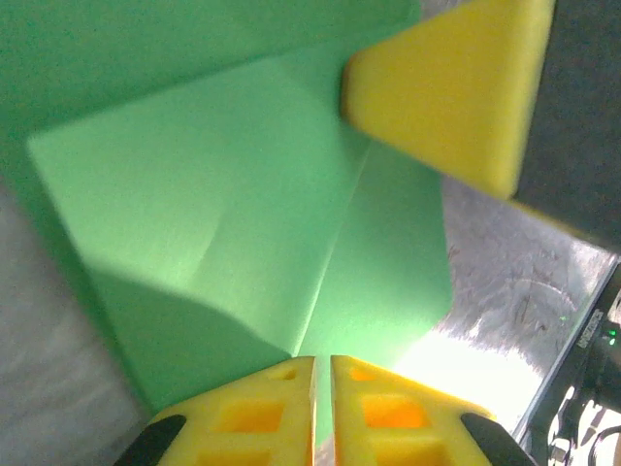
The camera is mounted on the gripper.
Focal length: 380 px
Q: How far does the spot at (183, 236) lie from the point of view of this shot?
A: 67 millimetres
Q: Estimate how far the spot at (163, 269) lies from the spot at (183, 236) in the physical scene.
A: 7 millimetres
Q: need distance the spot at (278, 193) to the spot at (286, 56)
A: 27 millimetres
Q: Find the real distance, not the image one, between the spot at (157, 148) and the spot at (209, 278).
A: 25 millimetres
